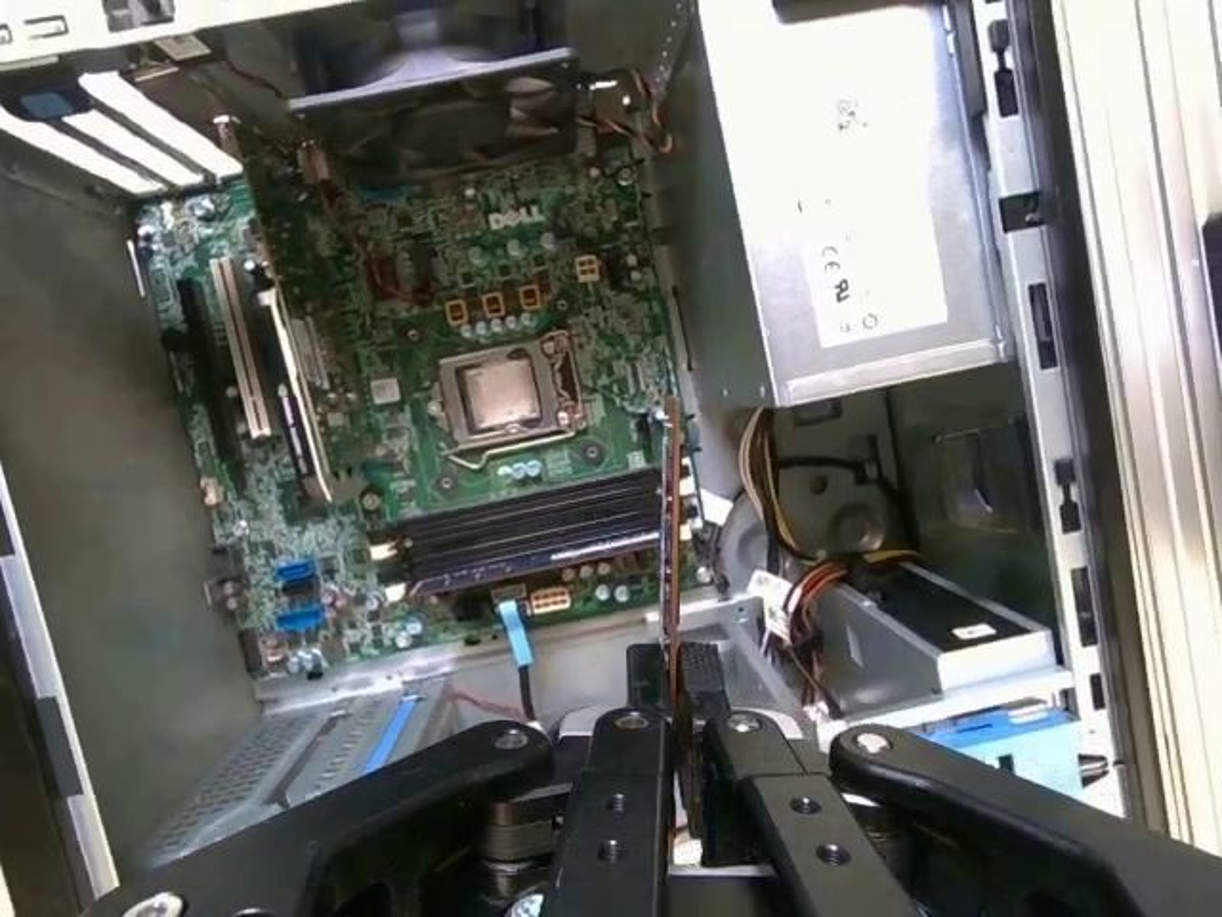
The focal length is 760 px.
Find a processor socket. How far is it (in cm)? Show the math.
Pixel: (516, 392)
Endpoints: (437, 418), (577, 385)
Apparent size = √((577 - 437)² + (418 - 385)²) = 144 px
Real size ≈ 7.1 cm
Distance from the camera = focal length × real size / apparent size = 760 × 7.1 / 144 = 37.5 cm
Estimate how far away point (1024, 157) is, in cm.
23.0
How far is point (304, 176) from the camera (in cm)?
34.6
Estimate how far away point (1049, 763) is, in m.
0.245
